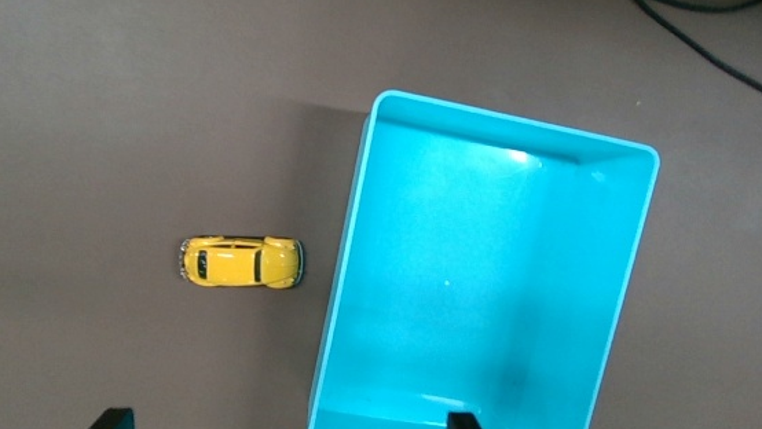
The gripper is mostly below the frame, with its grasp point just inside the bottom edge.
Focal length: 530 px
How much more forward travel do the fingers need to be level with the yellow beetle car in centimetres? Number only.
31.2
